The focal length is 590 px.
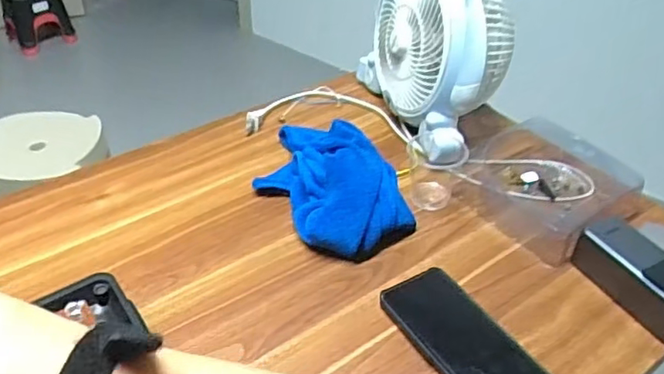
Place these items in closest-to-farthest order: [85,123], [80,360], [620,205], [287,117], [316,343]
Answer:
[80,360] < [316,343] < [620,205] < [287,117] < [85,123]

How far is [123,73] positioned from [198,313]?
2.302 meters

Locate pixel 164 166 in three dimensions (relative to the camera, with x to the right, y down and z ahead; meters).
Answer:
(-0.215, -0.026, 0.767)

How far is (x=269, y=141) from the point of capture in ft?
2.700

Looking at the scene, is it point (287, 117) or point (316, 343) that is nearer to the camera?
point (316, 343)

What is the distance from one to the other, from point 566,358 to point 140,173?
536mm

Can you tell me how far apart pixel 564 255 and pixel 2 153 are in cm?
113.2

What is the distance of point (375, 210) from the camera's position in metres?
0.636

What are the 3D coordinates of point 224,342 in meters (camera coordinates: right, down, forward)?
(-0.101, 0.145, 0.556)

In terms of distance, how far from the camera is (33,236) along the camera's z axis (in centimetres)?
66.9

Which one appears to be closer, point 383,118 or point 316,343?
point 316,343

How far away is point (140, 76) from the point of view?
2.649 m

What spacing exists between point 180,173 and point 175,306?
0.223 meters

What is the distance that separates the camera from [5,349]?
0.251 metres

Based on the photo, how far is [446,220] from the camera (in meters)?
0.705

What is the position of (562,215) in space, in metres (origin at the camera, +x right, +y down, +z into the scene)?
(0.270, 0.034, 0.697)

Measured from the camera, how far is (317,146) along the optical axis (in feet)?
2.336

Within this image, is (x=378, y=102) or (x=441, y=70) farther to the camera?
(x=378, y=102)

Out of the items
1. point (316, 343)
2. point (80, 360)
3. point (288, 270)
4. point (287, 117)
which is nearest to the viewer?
point (80, 360)

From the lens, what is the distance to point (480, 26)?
0.703m

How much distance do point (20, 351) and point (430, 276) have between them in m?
0.423

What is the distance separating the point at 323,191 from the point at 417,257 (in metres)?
0.128

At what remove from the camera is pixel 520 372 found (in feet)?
1.716
